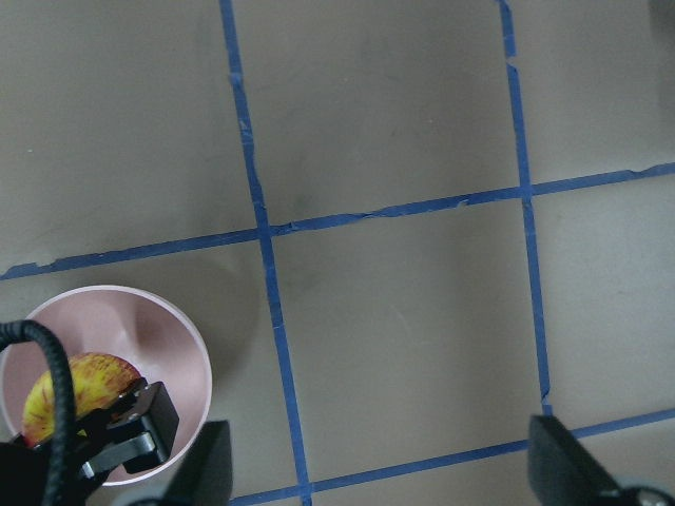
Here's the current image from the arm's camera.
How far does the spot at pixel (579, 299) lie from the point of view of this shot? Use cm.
45.3 cm

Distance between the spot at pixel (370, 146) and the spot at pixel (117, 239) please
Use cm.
22.8 cm

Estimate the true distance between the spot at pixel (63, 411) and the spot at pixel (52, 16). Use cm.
31.5 cm

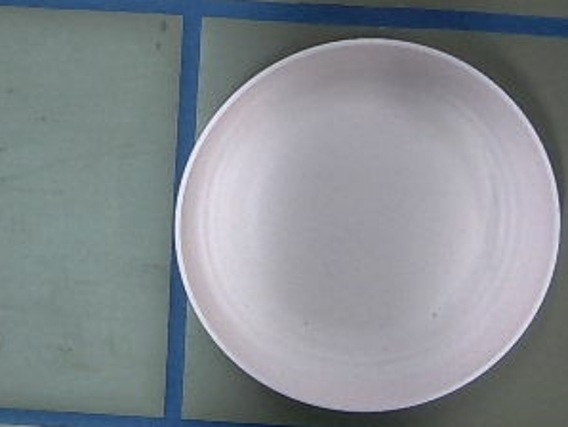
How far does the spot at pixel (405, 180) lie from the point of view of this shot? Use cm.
48.1 cm

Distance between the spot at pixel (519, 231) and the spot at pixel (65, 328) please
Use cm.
25.6 cm

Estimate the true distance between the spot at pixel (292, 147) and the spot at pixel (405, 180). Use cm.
6.3 cm

